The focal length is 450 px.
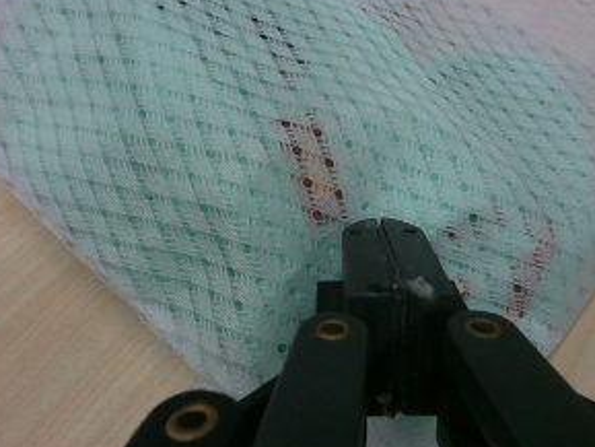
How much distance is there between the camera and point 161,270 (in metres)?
0.104

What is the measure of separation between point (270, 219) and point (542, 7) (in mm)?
149

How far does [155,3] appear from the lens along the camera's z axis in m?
0.154

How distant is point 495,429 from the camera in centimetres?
5.2

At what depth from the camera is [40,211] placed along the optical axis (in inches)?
5.33

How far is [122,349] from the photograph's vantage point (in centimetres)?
12.0

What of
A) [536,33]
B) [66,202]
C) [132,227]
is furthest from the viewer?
[536,33]

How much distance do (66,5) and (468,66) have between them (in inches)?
5.49

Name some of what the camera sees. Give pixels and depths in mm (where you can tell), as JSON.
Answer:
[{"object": "mint-green garment", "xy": [482, 132], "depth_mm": 144}, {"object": "white mesh laundry bag", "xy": [163, 132]}]

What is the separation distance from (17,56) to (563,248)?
0.183 metres

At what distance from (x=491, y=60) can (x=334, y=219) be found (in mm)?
97

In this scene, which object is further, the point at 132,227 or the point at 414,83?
the point at 414,83

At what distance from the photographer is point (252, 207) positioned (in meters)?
0.110

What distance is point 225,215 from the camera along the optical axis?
0.108 meters

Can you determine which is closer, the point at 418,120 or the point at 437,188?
the point at 437,188

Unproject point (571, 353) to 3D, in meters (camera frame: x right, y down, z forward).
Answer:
(0.075, 0.035, 0.114)

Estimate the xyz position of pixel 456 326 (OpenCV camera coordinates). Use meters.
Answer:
(0.025, 0.016, 0.069)

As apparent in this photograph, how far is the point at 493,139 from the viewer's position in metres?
0.143
